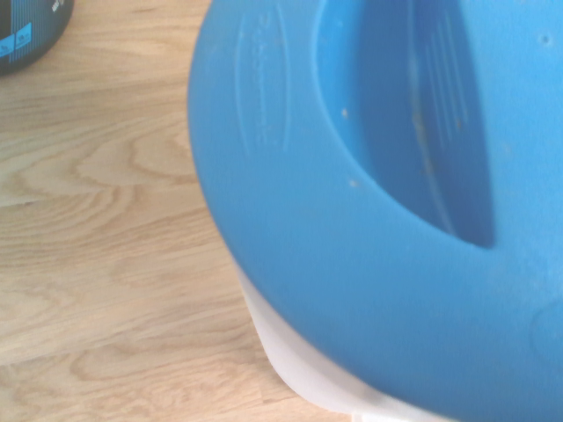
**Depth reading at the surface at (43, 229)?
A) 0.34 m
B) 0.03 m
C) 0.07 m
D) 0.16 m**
A

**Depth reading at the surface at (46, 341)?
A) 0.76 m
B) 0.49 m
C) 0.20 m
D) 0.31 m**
D

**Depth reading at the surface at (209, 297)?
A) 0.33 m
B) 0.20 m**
A

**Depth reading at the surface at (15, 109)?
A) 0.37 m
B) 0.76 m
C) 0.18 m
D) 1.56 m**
A

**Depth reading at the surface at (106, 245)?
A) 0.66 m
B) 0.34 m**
B

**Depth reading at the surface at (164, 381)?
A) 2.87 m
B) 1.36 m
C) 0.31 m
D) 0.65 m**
C

